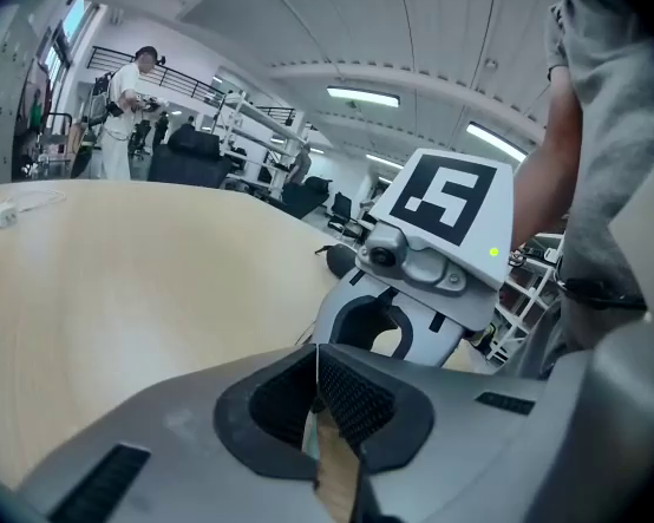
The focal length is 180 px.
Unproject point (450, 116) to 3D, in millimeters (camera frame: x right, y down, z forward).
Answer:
(2008, -2289, 2055)

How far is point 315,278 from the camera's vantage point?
34.7 cm

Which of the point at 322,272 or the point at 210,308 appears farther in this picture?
the point at 322,272

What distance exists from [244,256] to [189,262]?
100 mm

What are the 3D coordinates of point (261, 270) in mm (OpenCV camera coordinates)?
(-110, 16, 288)

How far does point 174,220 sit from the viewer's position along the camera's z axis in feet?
0.979

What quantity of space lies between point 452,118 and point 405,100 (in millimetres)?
824

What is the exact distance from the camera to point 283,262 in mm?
348

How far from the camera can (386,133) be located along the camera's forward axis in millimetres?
3562

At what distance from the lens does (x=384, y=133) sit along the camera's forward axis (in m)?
3.588

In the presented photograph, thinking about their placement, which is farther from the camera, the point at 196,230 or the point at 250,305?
the point at 196,230

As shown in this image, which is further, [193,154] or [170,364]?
[193,154]

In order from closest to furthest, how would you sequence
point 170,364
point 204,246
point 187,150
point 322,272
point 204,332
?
point 170,364
point 204,332
point 204,246
point 322,272
point 187,150

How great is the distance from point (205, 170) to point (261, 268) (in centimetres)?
108.2

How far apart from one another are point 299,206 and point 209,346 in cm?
157.4

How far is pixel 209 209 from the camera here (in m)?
0.431

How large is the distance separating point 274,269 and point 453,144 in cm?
435.3

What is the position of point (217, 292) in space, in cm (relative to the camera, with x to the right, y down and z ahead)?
(-13.7, 4.0, 20.1)

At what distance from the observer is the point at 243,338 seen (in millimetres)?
164

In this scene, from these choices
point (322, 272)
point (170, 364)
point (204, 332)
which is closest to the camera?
point (170, 364)

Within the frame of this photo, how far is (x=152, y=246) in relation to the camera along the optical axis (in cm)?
20.4

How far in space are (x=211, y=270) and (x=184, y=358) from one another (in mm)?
142

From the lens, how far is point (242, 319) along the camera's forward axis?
0.184 meters
